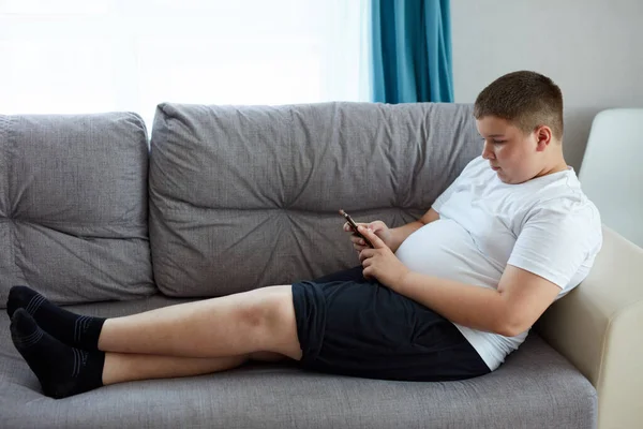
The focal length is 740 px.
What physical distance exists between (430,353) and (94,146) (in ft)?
3.46

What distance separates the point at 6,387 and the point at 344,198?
0.99 meters

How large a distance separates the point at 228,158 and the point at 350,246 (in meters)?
0.42

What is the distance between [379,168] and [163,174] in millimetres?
607

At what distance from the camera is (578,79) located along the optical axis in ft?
8.81

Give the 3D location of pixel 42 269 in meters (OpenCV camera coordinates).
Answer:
(-0.75, 0.15, 1.99)

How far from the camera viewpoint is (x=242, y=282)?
2053 millimetres

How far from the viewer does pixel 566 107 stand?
270 cm

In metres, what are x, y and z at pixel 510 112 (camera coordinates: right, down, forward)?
(0.43, -0.23, 1.67)

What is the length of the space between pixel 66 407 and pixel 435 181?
115 cm

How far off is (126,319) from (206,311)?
0.19 m

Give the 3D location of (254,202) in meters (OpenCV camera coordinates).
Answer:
(-0.19, -0.03, 2.06)

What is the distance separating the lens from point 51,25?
239cm

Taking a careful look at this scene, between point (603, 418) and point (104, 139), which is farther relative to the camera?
point (104, 139)

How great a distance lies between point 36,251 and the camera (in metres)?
1.99

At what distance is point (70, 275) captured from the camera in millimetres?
1996

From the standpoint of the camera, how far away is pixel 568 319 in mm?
1756

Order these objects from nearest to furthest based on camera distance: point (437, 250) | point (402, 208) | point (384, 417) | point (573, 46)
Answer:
point (384, 417), point (437, 250), point (402, 208), point (573, 46)

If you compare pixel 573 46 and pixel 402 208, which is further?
pixel 573 46

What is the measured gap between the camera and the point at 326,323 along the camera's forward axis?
167 cm

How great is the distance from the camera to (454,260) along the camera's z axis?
1.78 m

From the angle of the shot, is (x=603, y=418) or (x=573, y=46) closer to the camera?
(x=603, y=418)

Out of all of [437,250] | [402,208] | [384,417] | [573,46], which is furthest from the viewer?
[573,46]
